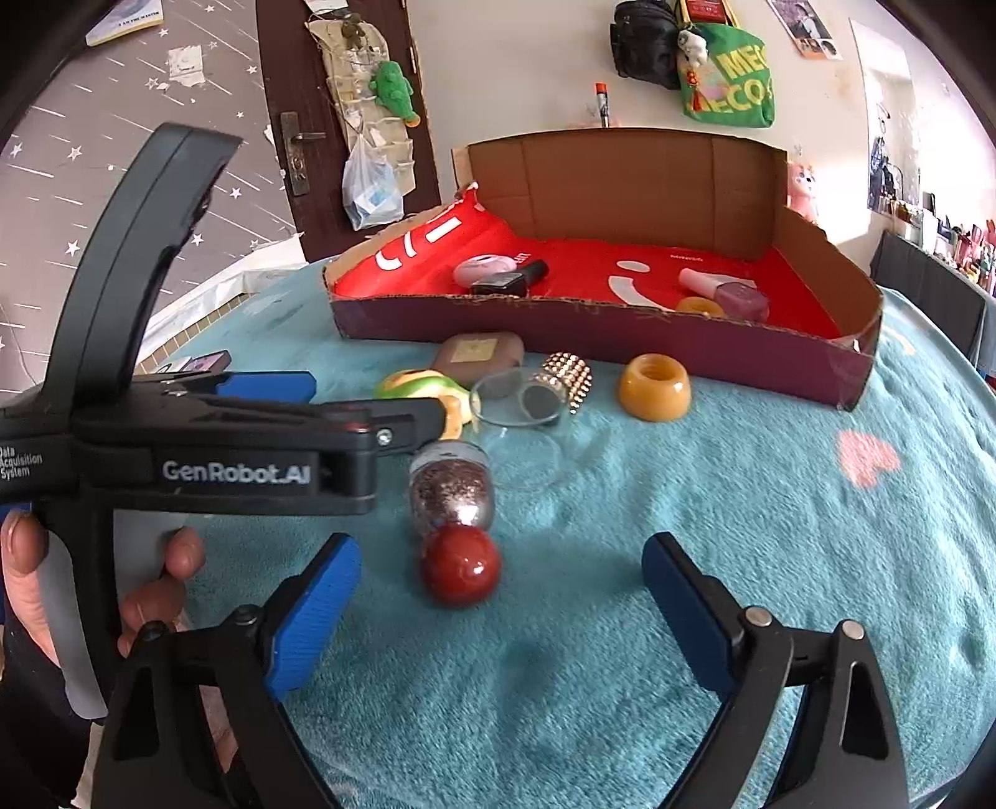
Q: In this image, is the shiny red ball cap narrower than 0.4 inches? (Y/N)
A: N.
